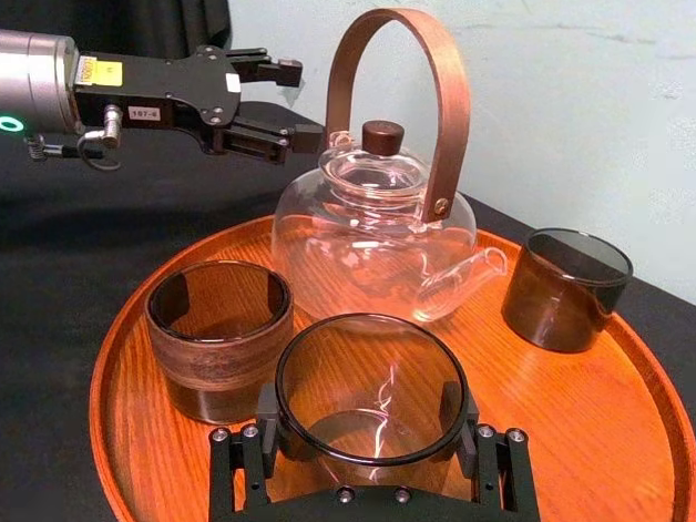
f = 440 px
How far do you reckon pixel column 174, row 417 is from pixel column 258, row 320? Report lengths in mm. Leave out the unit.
69
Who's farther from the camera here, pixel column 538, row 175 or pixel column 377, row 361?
pixel column 538, row 175
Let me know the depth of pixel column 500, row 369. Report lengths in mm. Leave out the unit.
271
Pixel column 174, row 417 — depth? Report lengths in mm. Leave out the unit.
225
